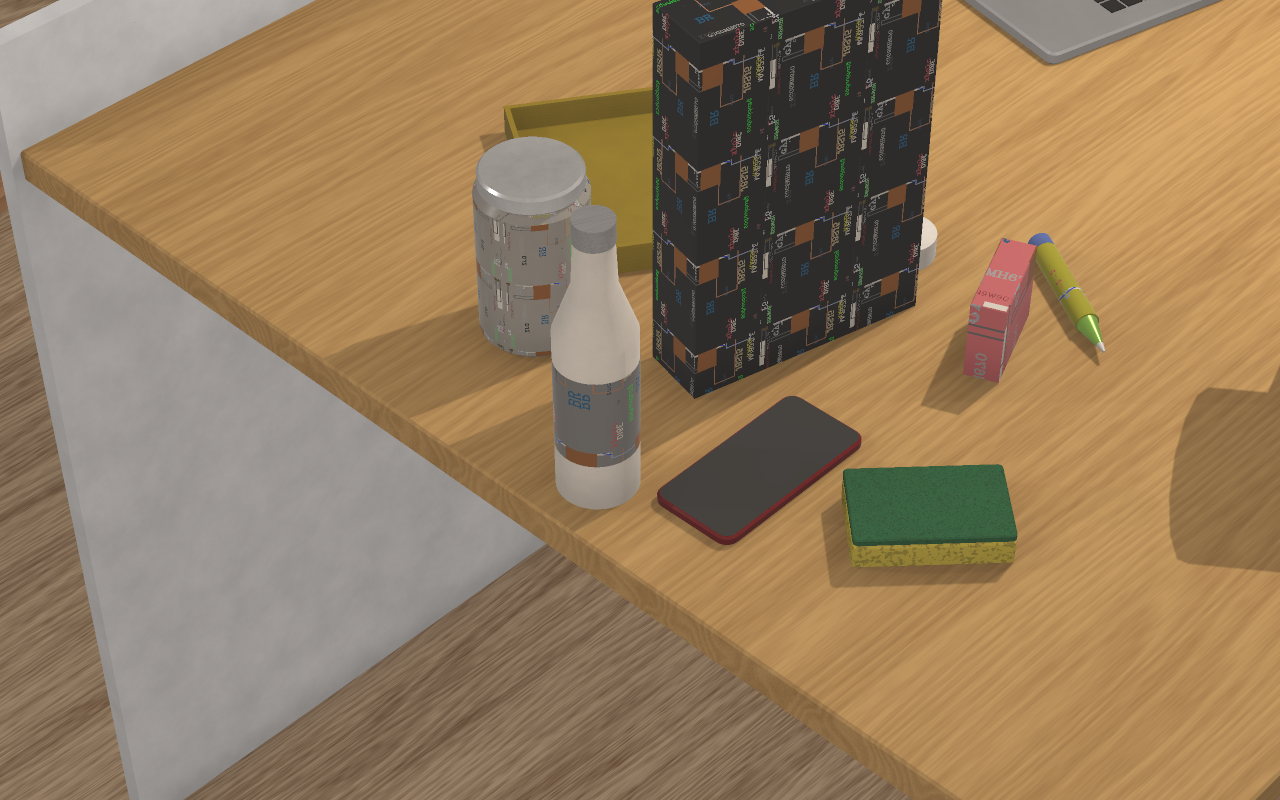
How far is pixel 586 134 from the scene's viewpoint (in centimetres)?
212.6

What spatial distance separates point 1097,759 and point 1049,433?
306 mm

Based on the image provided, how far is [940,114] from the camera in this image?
84.69 inches

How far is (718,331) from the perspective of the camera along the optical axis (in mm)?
1852

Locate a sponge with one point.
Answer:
(928,515)

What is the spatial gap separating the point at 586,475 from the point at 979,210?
0.460 metres

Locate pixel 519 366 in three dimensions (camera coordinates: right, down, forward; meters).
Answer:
(-0.089, -0.025, 1.910)

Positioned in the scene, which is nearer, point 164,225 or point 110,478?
point 164,225

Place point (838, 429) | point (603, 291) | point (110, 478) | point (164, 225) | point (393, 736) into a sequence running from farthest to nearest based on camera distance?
point (393, 736)
point (110, 478)
point (164, 225)
point (838, 429)
point (603, 291)

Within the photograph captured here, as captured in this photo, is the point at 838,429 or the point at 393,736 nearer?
the point at 838,429

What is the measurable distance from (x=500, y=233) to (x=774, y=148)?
0.691 ft

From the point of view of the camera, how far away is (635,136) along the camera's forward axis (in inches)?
83.60

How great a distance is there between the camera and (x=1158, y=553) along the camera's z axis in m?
1.761

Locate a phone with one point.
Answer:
[758,470]

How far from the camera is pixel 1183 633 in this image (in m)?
1.705

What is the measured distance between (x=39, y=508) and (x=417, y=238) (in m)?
1.166

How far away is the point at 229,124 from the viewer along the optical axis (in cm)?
214.3

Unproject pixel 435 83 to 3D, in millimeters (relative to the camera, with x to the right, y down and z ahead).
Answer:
(-173, -268, 2187)

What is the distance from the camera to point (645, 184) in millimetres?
2074
